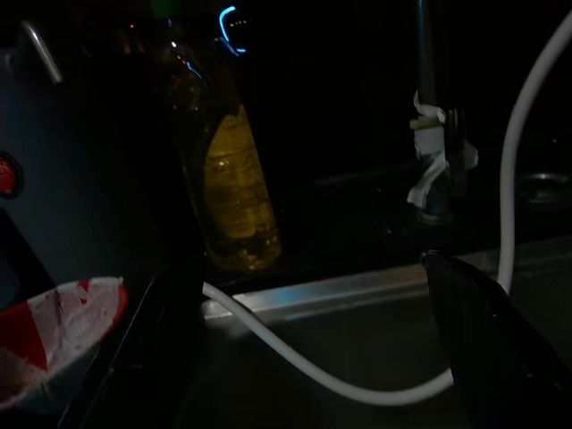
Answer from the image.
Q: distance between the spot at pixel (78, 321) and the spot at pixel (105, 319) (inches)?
It comes to 0.9in.
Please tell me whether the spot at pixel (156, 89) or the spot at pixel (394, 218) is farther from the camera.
The spot at pixel (394, 218) is further away.
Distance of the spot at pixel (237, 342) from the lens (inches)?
13.4in or so.
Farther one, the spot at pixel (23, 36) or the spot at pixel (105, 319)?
The spot at pixel (105, 319) is farther.
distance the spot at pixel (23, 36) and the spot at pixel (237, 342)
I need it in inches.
It comes to 11.1in.
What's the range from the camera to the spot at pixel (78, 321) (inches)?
The spot at pixel (78, 321) sits about 11.2in away.
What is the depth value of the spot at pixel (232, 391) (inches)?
12.5in.
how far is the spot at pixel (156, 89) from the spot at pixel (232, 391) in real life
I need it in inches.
I'd say 11.2in.
